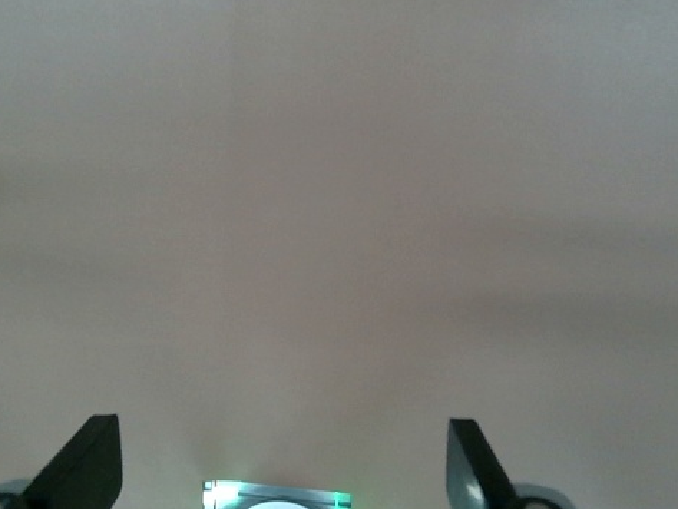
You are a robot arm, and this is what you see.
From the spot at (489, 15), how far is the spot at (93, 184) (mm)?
around 460 mm
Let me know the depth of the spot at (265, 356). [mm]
around 677 mm
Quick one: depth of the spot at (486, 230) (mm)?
around 620 mm
